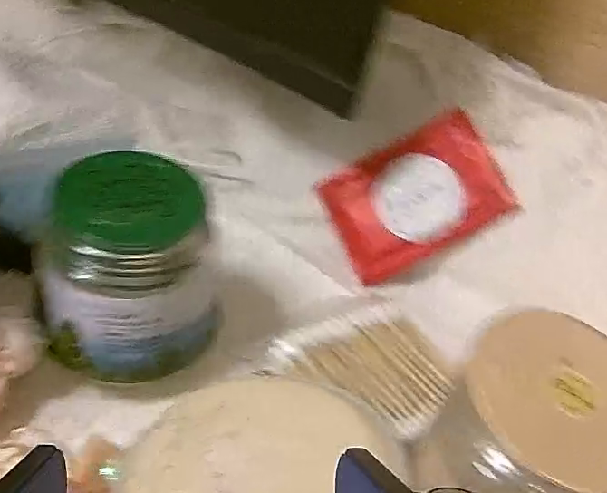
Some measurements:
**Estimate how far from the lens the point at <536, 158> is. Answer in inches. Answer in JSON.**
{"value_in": 14.7}

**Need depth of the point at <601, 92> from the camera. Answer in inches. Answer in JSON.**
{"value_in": 15.1}

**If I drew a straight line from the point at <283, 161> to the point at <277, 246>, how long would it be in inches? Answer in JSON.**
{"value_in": 2.5}

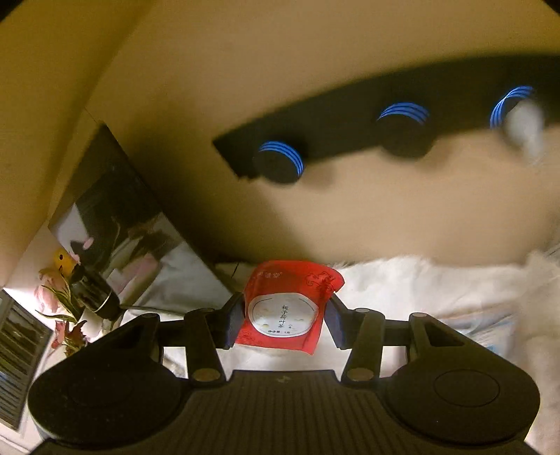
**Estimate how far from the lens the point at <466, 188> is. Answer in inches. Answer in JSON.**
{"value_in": 10.1}

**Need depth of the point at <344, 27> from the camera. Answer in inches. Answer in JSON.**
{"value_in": 7.1}

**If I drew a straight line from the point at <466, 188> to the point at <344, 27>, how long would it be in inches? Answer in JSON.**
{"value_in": 8.9}

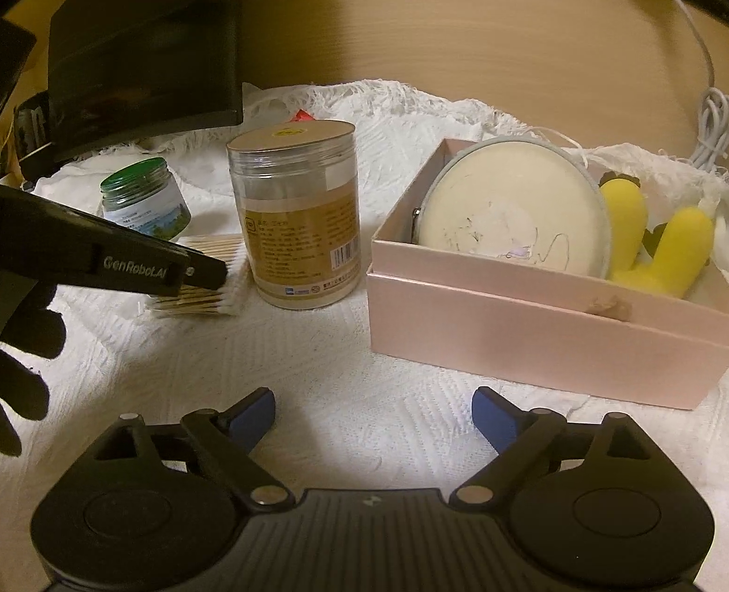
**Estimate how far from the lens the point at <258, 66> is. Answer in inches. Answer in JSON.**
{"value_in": 16.4}

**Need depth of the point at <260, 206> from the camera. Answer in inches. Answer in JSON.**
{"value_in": 6.8}

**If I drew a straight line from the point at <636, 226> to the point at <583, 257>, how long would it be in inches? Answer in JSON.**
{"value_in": 1.8}

